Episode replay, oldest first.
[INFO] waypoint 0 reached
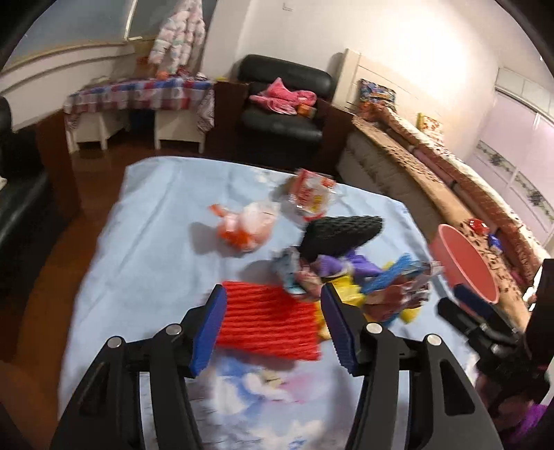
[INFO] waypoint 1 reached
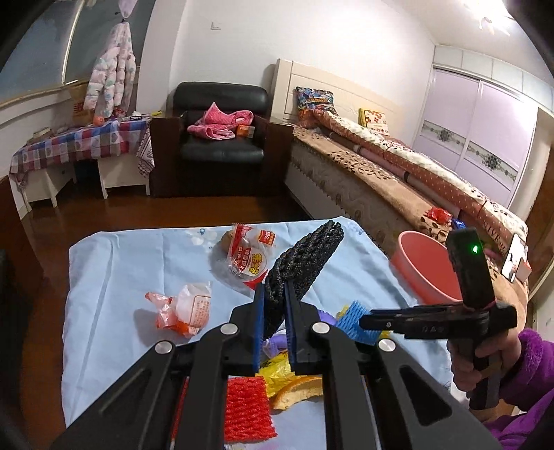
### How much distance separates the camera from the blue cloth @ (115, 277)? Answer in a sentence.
The distance between the lens and the blue cloth @ (115, 277) is 0.227 m.

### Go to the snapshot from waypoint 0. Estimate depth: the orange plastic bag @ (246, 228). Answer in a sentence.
The range from the camera to the orange plastic bag @ (246, 228) is 0.217 m.

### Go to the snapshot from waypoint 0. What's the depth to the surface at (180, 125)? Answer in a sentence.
Looking through the camera, the surface at (180, 125) is about 1.248 m away.

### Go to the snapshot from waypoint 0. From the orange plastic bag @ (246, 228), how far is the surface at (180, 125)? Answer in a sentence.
The real-world distance between the orange plastic bag @ (246, 228) and the surface at (180, 125) is approximately 1.433 m.

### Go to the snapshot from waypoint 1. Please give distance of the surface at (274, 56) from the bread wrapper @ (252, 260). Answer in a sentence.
distance from the surface at (274, 56) to the bread wrapper @ (252, 260) is roughly 2.066 m

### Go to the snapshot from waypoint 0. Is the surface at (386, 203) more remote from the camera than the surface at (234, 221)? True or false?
true

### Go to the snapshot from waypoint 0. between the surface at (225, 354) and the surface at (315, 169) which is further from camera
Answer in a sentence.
Of the pair the surface at (225, 354) and the surface at (315, 169), the one farther out is the surface at (315, 169).

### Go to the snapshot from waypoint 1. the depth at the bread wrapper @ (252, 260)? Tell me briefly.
The camera depth at the bread wrapper @ (252, 260) is 0.279 m.

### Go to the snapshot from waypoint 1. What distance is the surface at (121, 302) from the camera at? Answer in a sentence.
Looking through the camera, the surface at (121, 302) is about 0.206 m away.

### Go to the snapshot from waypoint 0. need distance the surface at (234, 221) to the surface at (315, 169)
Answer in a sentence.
Measured point to point, the surface at (234, 221) and the surface at (315, 169) are 1.376 m apart.

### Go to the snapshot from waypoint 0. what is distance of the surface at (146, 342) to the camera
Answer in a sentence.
From the lens, the surface at (146, 342) is about 0.067 m away.

